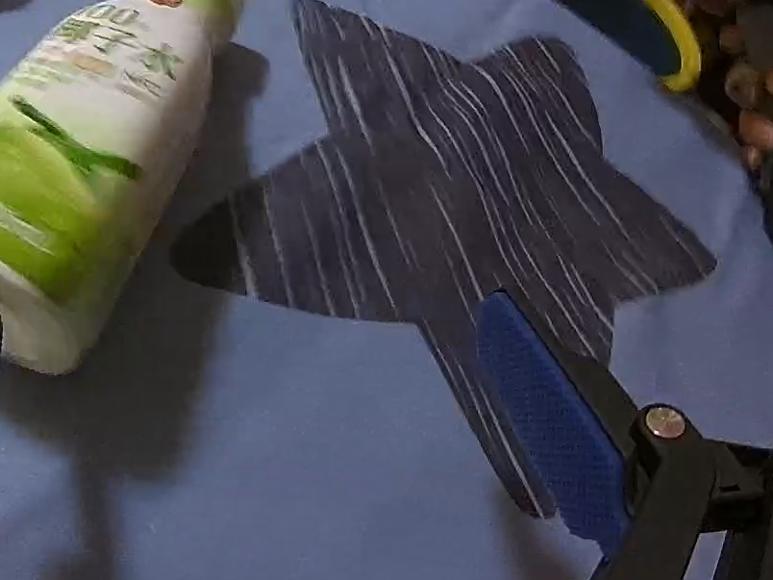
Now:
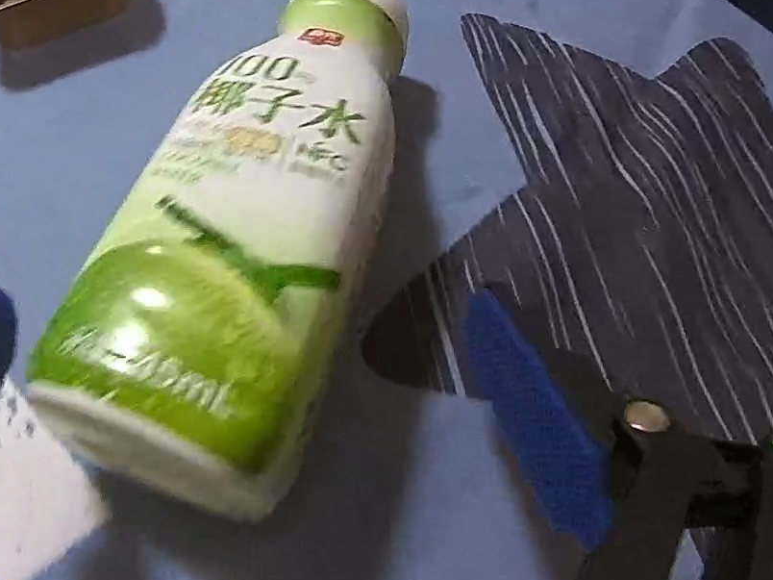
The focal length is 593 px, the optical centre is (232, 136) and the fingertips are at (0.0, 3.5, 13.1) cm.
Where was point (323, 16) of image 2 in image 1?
out of view
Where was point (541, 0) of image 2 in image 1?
out of view
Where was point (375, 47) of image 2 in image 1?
[207, 13]
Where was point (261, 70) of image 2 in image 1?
[108, 16]
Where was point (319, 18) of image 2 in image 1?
out of view
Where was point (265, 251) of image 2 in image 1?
[85, 141]
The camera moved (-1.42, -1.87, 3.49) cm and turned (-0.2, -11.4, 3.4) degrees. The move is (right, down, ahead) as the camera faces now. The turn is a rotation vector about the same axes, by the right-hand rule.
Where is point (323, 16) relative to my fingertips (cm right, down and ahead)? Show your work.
Match in image 1: out of view, so can't triangulate
Estimated depth: about 15.8 cm
Right of the camera = (x - centre x) * depth / focal length = (323 - 232) * 15.8 / 593 = 2.4 cm
Down from the camera = (y - centre y) * depth / focal length = (16 - 136) * 15.8 / 593 = -3.2 cm
Offset = (right, down, depth) - fingertips = (2.4, -3.2, 15.8) - (0.0, 3.5, 13.1) = (2.4, -6.7, 2.7) cm
Between the fingers? no
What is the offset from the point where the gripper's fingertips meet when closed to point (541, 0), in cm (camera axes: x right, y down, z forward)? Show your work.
Match in image 1: out of view, so can't triangulate
Estimated depth: about 22.2 cm
Right of the camera: about 13.1 cm
Down from the camera: about -5.8 cm
Offset = (right, down, depth) - fingertips = (13.1, -5.8, 22.2) - (0.0, 3.5, 13.1) = (13.1, -9.3, 9.1) cm
Between the fingers? no
